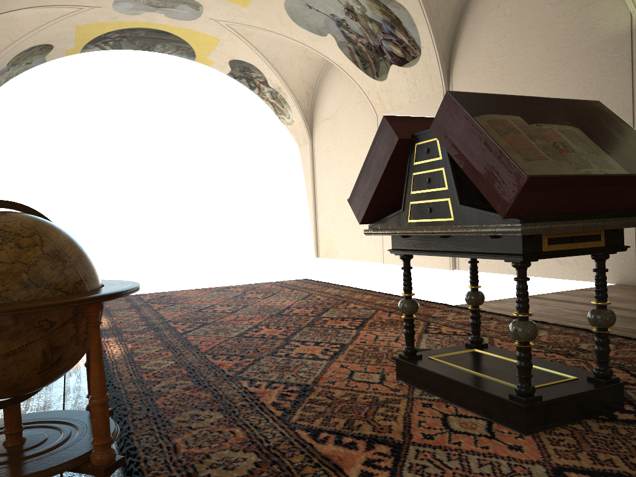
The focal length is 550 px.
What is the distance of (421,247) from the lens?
12.6 feet

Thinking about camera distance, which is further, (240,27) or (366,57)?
(240,27)

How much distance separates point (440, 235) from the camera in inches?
140

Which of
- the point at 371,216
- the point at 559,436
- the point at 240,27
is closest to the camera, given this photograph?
the point at 559,436

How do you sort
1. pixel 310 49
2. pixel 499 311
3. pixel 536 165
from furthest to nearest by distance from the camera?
pixel 310 49
pixel 499 311
pixel 536 165

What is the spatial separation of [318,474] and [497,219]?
1614 millimetres

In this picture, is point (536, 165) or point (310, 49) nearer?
point (536, 165)

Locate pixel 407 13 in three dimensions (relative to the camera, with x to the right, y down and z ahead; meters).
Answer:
(2.00, -5.25, 12.25)

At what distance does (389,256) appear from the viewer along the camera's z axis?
15518mm

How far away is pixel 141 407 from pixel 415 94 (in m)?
11.7

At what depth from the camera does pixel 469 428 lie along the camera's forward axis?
3.20 metres

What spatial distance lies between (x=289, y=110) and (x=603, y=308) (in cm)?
1774

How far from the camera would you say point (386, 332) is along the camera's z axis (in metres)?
6.01

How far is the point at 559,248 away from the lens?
10.2 ft

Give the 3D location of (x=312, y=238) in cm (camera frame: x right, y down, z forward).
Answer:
(-22, -42, 2037)

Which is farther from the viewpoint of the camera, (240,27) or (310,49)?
(310,49)

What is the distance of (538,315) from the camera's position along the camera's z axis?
670cm

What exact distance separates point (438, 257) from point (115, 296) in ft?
37.9

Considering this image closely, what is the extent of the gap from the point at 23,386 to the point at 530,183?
8.37ft

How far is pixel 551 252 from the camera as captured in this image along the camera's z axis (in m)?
3.06

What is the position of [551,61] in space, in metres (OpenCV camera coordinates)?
(4.29, -3.44, 10.09)

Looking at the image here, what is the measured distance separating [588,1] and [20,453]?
34.0ft

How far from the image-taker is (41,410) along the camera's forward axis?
398 cm
